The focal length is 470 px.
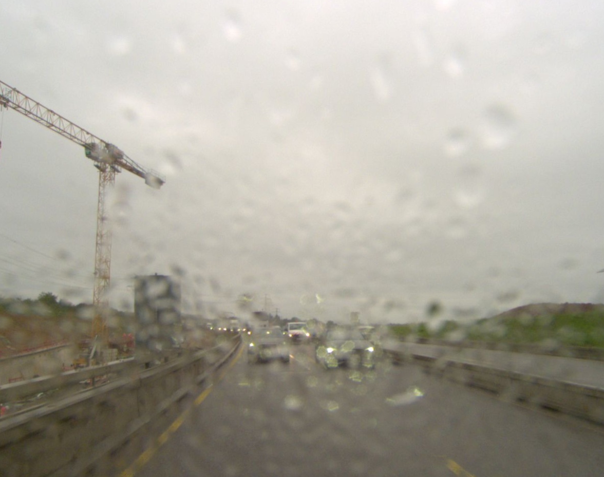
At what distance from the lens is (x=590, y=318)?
31719 millimetres

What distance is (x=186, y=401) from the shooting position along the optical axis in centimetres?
973

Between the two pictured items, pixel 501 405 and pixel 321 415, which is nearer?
pixel 321 415

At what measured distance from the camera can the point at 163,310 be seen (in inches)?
486

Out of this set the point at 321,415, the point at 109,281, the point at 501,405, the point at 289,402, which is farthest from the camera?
the point at 109,281

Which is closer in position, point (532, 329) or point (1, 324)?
point (532, 329)

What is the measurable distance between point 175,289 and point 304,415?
19.1 ft

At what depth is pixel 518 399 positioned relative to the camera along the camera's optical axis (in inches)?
339

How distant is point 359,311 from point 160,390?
60.8 metres

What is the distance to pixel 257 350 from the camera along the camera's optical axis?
18.6 m

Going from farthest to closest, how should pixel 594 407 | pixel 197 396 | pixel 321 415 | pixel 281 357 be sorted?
1. pixel 281 357
2. pixel 197 396
3. pixel 321 415
4. pixel 594 407

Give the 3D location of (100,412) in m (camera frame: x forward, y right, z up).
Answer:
(4.90, -2.28, -1.94)

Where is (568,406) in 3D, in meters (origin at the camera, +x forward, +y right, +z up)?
(7.14, 4.14, -2.62)

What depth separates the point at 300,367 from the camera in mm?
17448

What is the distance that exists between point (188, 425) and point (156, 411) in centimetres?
64

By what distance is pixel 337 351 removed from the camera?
16.0m

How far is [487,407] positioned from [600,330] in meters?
24.6

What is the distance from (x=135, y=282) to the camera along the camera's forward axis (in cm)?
1244

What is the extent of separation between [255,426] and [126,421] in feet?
7.30

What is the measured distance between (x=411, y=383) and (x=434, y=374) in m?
1.33

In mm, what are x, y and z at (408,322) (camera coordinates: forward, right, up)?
(71149, 16029, -12922)

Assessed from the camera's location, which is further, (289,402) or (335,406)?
(289,402)

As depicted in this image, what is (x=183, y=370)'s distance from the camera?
32.7 ft
